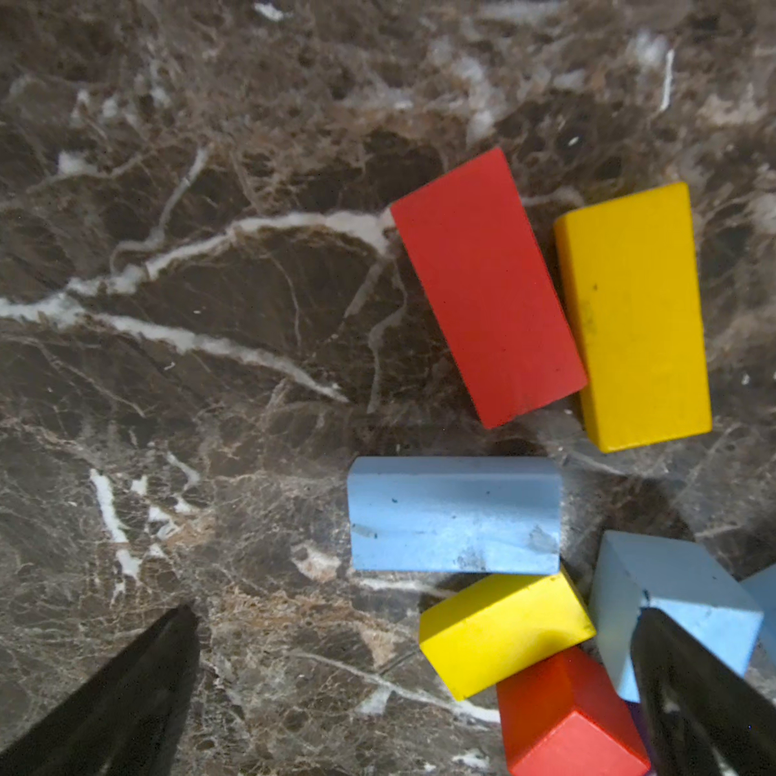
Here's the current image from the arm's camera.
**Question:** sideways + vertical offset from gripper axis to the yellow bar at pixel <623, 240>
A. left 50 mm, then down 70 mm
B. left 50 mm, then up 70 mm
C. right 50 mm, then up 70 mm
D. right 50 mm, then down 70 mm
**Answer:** C

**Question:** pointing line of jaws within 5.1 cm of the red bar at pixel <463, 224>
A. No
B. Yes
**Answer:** A

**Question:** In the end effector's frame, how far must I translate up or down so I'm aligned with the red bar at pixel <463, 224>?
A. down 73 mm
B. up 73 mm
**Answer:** B

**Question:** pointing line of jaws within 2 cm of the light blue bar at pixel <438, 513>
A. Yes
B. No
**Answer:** A

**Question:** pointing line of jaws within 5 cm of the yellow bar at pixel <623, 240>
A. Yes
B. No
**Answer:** B

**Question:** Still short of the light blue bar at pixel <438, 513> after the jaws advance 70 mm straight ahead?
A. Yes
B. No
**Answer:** B

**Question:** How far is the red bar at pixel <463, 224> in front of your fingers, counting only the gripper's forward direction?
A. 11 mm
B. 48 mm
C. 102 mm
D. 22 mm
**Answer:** B

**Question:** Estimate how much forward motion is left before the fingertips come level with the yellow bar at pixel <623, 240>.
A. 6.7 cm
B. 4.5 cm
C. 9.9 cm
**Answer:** B

